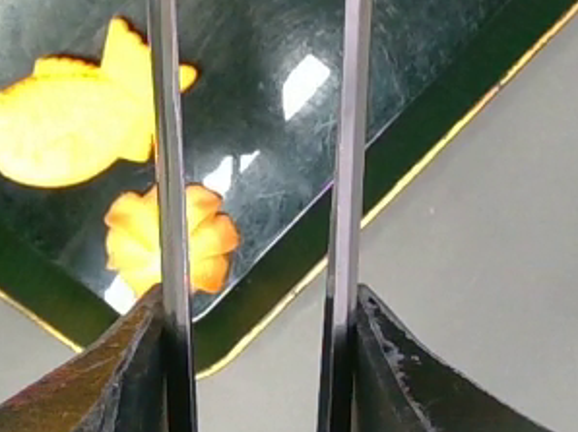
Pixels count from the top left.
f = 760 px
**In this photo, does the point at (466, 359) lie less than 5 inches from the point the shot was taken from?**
No

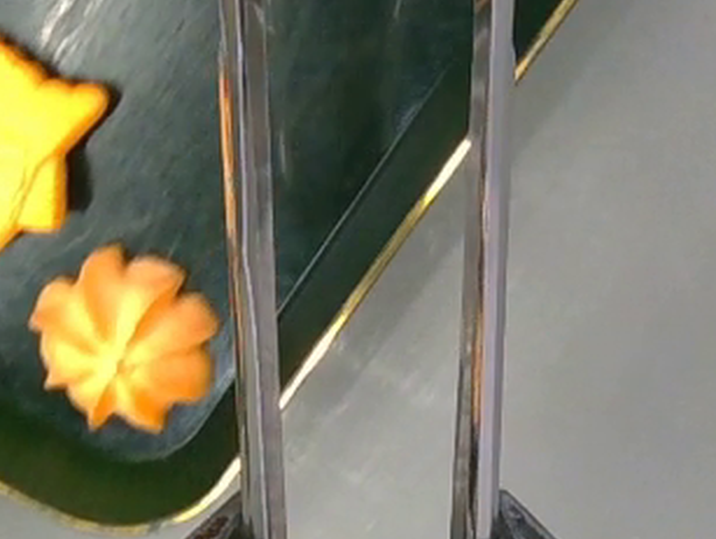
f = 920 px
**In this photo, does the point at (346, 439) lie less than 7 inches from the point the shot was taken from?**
No

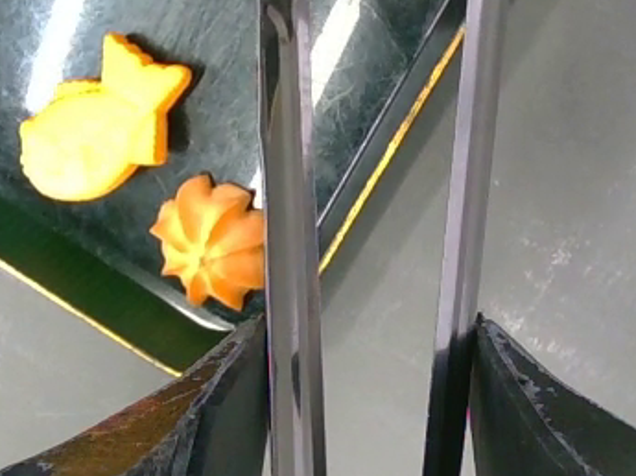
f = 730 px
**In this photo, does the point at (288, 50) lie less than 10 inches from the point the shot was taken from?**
Yes

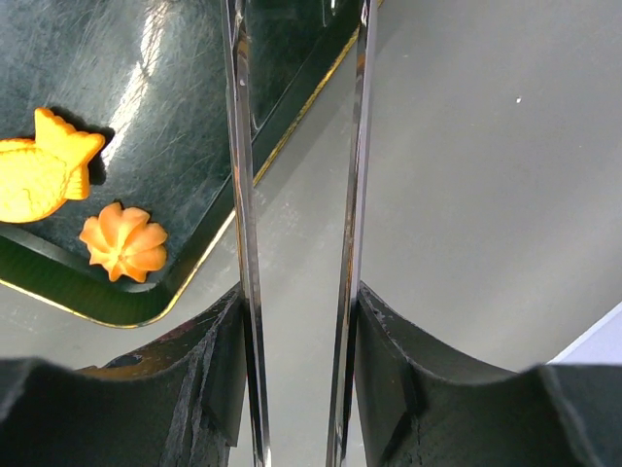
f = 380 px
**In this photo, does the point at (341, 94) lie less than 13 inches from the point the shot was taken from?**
Yes

